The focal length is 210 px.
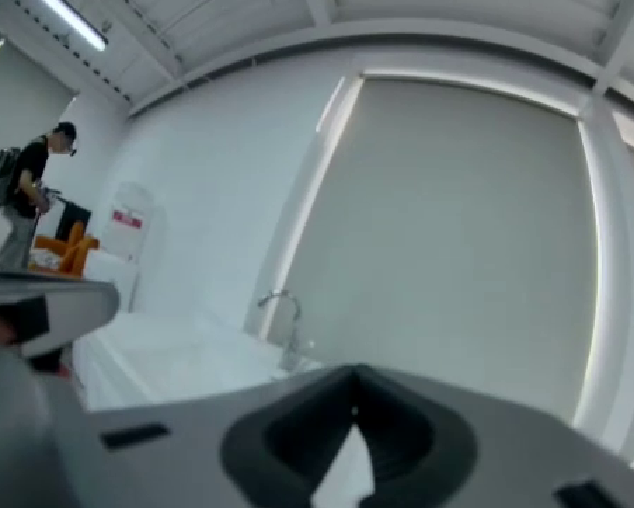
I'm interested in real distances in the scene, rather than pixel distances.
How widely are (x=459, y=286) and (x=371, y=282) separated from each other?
1.219 feet

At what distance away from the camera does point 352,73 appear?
3.770 feet

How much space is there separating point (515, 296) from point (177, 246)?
1.69 meters

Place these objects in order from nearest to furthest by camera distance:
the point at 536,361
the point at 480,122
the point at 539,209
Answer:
1. the point at 536,361
2. the point at 539,209
3. the point at 480,122

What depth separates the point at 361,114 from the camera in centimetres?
115.1

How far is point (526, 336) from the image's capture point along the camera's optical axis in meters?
0.56

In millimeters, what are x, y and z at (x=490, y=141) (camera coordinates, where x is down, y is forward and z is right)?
(-623, 821, 890)

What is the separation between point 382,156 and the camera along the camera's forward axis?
1.02m

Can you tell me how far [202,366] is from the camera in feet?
1.90

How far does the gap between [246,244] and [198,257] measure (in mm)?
311

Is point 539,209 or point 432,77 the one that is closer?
point 539,209

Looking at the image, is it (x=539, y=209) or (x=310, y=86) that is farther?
(x=310, y=86)

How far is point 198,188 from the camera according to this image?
3.936 ft

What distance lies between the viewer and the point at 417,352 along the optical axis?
72.1 centimetres

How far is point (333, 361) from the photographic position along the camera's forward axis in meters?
0.83

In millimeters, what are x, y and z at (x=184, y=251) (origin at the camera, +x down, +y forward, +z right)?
(-16, 1090, -723)

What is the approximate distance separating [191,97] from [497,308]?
9.874 ft

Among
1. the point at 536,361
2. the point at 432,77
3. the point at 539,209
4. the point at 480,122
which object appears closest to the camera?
the point at 536,361

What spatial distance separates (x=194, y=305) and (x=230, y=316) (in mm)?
250

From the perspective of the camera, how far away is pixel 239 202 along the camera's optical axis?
1.02 meters

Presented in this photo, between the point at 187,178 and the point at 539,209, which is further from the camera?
the point at 187,178

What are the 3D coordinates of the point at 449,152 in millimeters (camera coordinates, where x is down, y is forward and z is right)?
(-532, 888, 654)

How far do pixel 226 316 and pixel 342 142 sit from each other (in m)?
1.08
